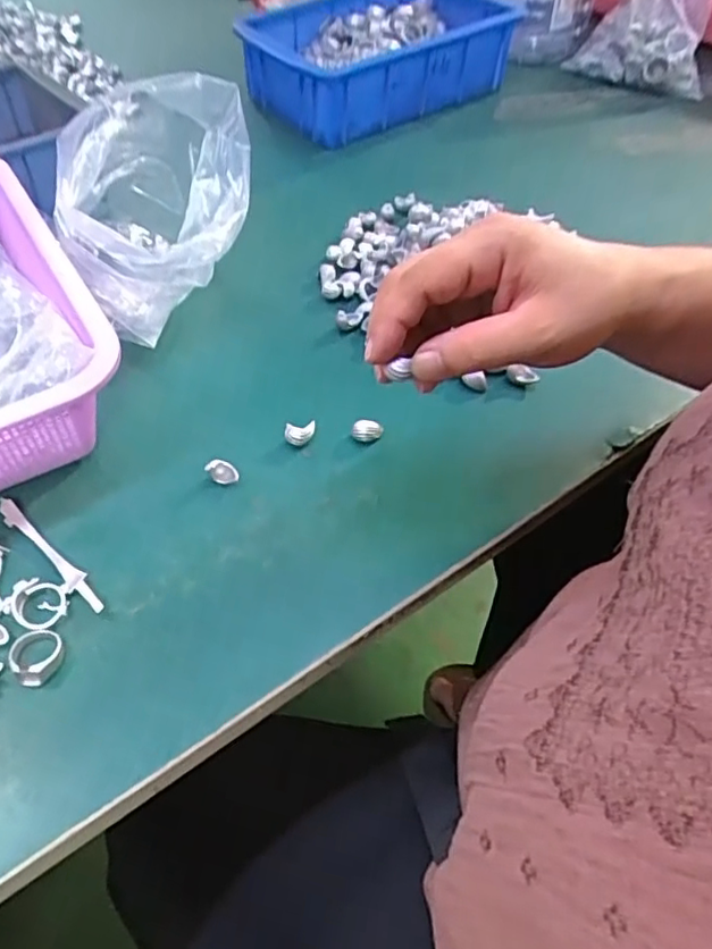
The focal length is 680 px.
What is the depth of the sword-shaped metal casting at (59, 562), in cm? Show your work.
Opposite edges: (0, 503), (104, 609)
True size ≈ 8.0 cm
Apparent size = sqrt((104 - 0)^2 + (609 - 503)^2) = 148 px
Distance from the camera = focal length * true size / apparent size = 680 * 8.0 / 148 = 36.8 cm
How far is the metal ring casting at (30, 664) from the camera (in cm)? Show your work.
Opposite edges: (36, 630), (36, 688)
True size ≈ 2.8 cm
Apparent size = 688 - 630 = 58 px
Distance from the camera = focal length * true size / apparent size = 680 * 2.8 / 58 = 32.8 cm
